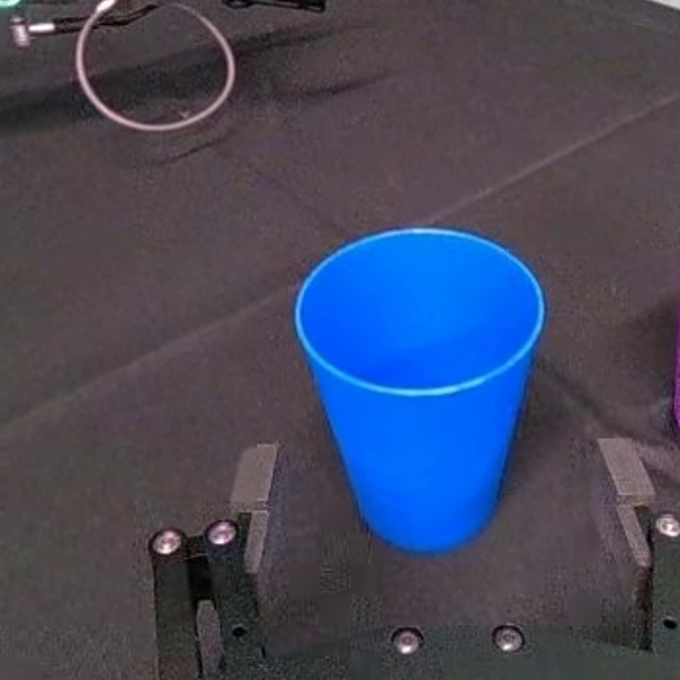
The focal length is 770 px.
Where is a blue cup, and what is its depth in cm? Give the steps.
Location: (417, 322)
Edges: (392, 233), (490, 516)
Span in the image = √((490 - 392)² + (516 - 233)²) = 299 px
Actual span ≈ 9.1 cm
Distance from the camera = focal length · actual span / span in the image = 770 · 9.1 / 299 = 23.4 cm
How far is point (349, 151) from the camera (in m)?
0.425
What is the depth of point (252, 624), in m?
0.140
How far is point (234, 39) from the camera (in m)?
0.562
